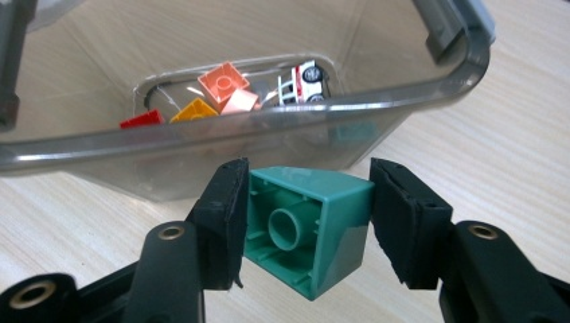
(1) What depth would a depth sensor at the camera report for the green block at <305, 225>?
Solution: roughly 8.6 cm
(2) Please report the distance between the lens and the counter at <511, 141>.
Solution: roughly 26.5 cm
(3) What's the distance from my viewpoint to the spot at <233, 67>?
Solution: roughly 24.8 cm
